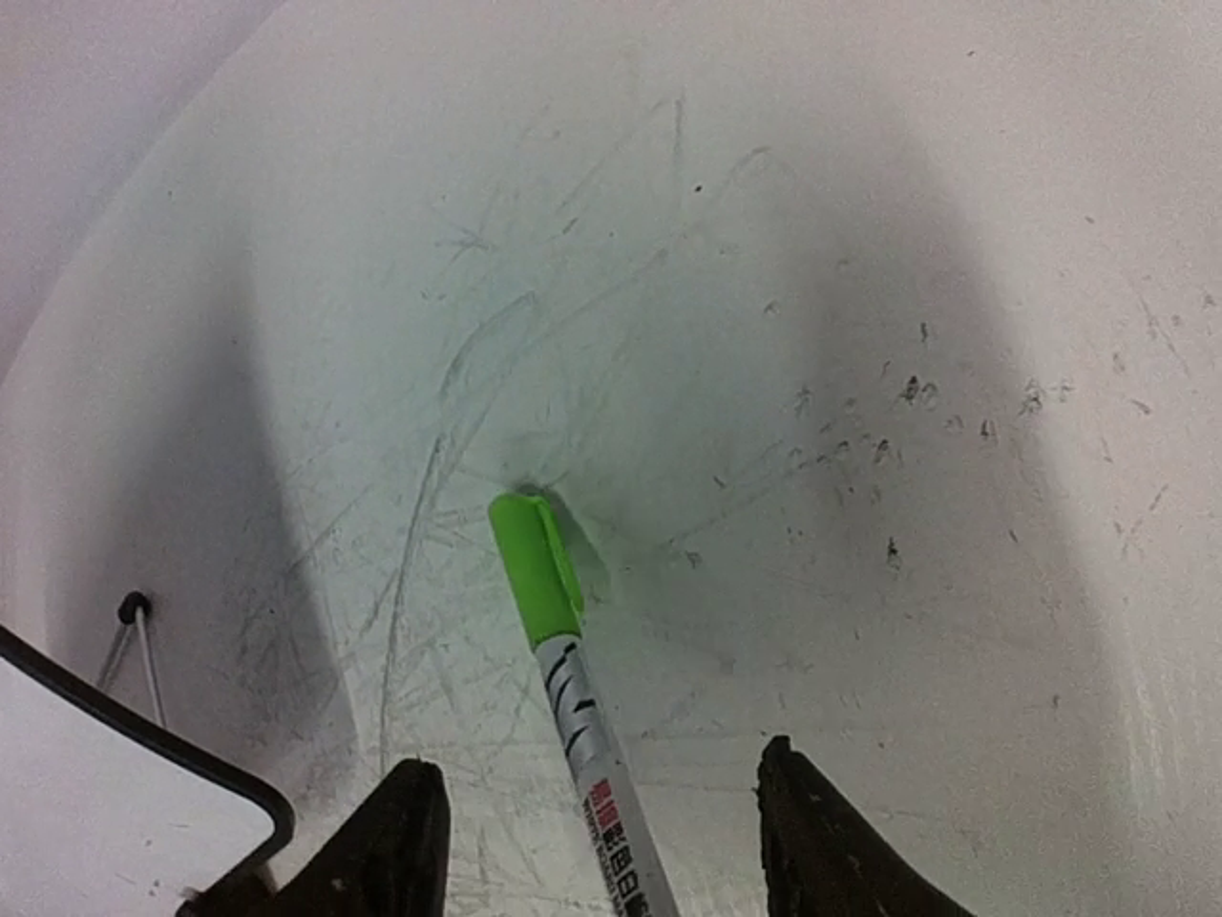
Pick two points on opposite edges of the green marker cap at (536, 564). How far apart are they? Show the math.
Real size: about 1.4 cm
Endpoints: (508, 574), (568, 555)
Size in pixels = sqrt((568 - 508)^2 + (574 - 555)^2) = 63 px
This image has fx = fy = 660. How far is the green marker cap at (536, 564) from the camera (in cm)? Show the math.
Distance = focal length * real size / size in pixels = 660 * 1.4 / 63 = 14.7 cm
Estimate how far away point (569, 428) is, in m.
0.162
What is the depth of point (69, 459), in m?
0.360
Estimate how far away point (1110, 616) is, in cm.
9.8
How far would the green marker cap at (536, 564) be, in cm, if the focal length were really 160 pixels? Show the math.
Distance = focal length * real size / size in pixels = 160 * 1.4 / 63 = 3.6 cm
